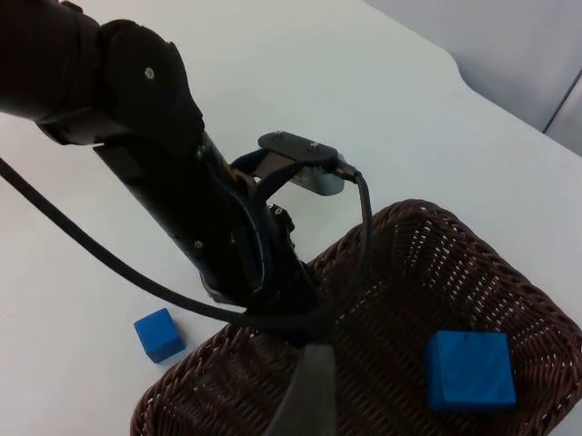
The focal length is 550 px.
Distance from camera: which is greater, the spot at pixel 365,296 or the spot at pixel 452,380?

the spot at pixel 365,296

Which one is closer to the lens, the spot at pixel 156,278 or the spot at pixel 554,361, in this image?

the spot at pixel 554,361

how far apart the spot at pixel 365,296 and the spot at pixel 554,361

15.1 cm

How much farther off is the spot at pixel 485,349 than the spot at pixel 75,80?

15.5 cm

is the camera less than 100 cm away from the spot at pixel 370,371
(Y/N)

Y

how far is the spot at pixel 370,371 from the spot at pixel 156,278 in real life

20.3 cm

